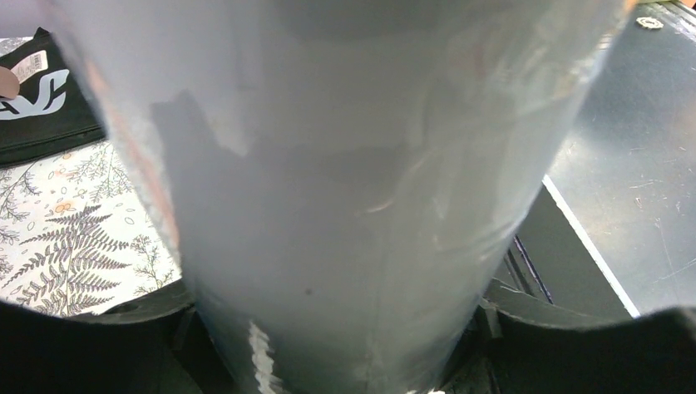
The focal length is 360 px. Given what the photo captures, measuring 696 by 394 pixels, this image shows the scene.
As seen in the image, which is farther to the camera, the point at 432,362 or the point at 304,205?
the point at 432,362

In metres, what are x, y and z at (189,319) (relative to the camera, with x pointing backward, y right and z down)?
(-0.078, -0.035, 0.027)

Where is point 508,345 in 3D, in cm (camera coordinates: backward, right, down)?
(-6.9, 3.1, 2.9)

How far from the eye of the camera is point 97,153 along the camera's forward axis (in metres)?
0.402

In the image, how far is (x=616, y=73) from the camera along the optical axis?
1.658ft

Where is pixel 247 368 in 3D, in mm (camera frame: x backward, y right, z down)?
(-85, -24, 41)

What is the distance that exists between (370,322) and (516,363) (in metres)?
0.029

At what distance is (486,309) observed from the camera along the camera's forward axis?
0.258ft

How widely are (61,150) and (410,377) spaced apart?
472 mm

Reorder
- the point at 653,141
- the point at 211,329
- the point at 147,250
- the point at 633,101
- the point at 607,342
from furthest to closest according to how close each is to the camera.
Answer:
the point at 633,101, the point at 653,141, the point at 147,250, the point at 211,329, the point at 607,342

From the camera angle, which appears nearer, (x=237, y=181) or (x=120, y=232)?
(x=237, y=181)

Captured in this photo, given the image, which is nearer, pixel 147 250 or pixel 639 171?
pixel 147 250

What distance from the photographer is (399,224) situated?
5.6 cm

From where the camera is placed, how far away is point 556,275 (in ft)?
1.014

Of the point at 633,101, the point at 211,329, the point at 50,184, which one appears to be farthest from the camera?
the point at 633,101

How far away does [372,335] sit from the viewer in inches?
2.71

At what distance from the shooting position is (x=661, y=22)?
59.9 centimetres

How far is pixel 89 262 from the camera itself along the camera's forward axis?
1.039 ft

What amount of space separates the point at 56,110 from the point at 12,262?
21.4 centimetres

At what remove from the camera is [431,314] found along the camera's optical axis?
7.1cm

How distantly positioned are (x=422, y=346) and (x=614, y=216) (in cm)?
36.8

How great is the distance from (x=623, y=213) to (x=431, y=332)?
379 mm
